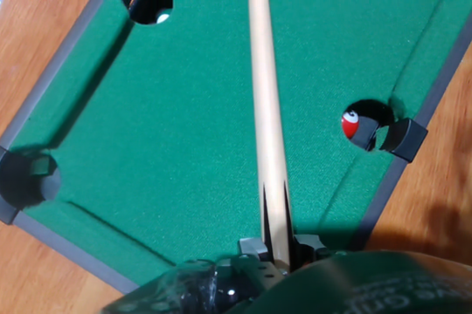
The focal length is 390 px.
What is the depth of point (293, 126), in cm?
26.7
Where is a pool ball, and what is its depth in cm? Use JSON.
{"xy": [351, 125], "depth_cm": 29.0}
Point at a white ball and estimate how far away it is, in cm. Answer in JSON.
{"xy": [161, 17], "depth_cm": 30.2}
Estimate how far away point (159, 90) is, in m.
0.272
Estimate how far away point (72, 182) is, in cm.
26.5
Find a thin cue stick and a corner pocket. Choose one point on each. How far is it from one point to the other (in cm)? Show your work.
Thin cue stick: at (268, 113), depth: about 18.3 cm
Corner pocket: at (24, 177), depth: about 27.6 cm
Difference in the image plane: about 16.0 cm
Depth difference = 27.6 - 18.3 = 9.3 cm
Distance = sqrt(difference in the image plane^2 + depth difference^2) = sqrt(16.0^2 + 9.3^2) = 18.5 cm
